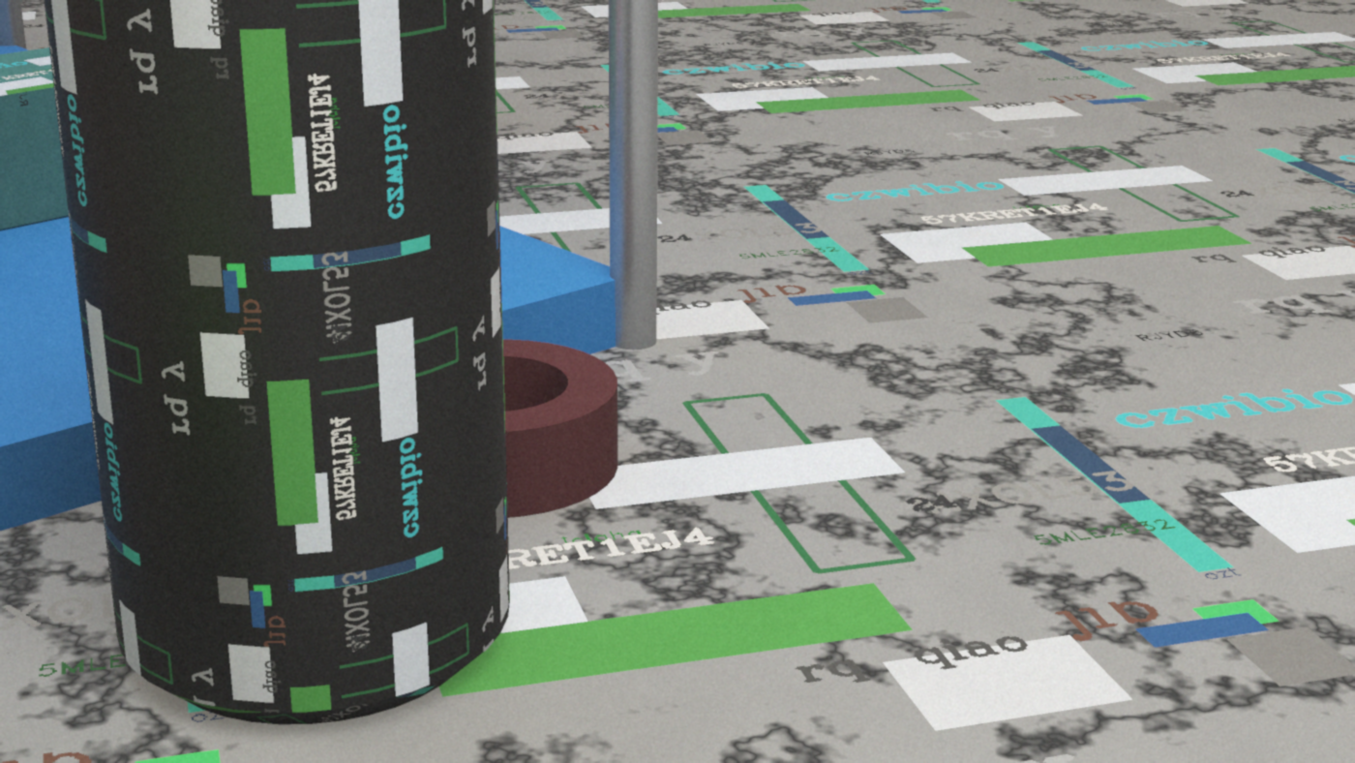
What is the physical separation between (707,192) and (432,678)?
31.9 centimetres

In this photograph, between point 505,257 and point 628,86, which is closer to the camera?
point 628,86

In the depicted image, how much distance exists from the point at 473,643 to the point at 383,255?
0.240 ft

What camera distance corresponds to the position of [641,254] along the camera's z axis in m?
0.464

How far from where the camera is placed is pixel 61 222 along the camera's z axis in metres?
0.509

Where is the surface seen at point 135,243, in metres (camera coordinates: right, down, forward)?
(-0.080, -0.020, 0.278)

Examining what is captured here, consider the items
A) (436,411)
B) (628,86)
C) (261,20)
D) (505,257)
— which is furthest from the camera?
(505,257)

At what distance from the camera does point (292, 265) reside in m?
0.275

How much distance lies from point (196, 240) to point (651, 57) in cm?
19.3

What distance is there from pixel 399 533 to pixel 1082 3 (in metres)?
0.699

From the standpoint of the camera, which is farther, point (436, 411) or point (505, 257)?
point (505, 257)

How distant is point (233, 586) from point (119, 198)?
0.063 m

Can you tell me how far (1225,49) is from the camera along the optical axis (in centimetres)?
82.0

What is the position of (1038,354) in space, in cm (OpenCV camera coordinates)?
(9.0, -0.7, 47.2)

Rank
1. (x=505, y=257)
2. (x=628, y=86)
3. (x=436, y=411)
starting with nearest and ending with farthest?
(x=436, y=411)
(x=628, y=86)
(x=505, y=257)

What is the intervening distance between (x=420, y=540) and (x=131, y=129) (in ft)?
0.255

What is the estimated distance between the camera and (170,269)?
0.907ft

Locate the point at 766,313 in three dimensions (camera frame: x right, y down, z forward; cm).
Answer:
(2.3, -1.8, 49.9)

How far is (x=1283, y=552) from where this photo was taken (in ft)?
1.218

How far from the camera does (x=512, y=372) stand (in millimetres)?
416

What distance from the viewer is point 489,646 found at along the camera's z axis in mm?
322

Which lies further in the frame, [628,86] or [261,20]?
[628,86]

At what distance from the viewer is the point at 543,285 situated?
0.464 meters
